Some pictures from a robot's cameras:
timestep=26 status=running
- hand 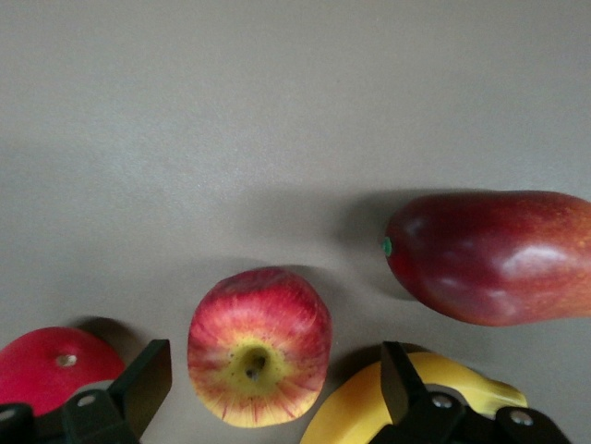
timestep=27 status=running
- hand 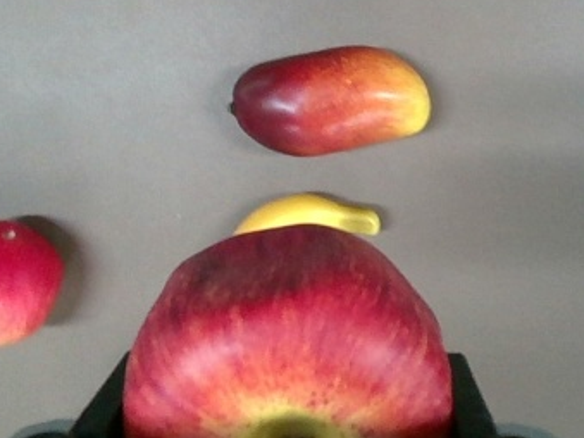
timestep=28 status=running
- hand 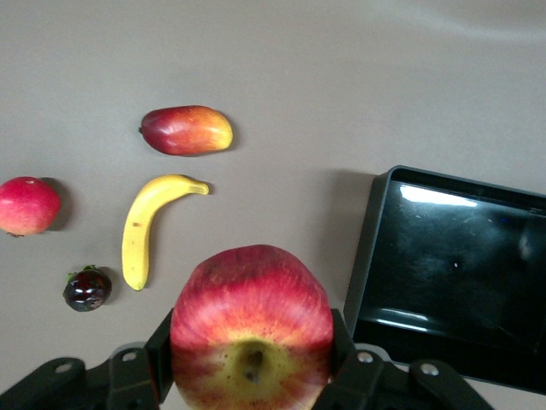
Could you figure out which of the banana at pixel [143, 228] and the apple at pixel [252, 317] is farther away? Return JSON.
{"answer": "banana"}
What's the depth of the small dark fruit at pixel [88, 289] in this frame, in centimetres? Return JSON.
{"answer_cm": 46.8}
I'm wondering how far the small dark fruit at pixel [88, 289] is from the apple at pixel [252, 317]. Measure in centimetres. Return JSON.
{"answer_cm": 43.9}
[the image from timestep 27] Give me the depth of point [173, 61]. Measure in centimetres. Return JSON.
{"answer_cm": 44.9}
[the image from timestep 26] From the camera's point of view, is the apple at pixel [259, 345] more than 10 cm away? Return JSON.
{"answer": true}
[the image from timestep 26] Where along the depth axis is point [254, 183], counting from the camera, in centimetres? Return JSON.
{"answer_cm": 20.5}
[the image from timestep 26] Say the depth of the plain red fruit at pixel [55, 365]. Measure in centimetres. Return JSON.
{"answer_cm": 16.8}
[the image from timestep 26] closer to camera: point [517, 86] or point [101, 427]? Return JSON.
{"answer": "point [101, 427]"}
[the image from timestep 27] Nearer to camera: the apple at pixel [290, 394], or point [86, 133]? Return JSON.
{"answer": "apple at pixel [290, 394]"}
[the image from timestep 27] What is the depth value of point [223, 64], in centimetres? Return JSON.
{"answer_cm": 44.6}
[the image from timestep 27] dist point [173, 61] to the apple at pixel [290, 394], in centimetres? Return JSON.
{"answer_cm": 36.2}
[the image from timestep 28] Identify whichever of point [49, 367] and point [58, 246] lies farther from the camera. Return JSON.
{"answer": "point [58, 246]"}
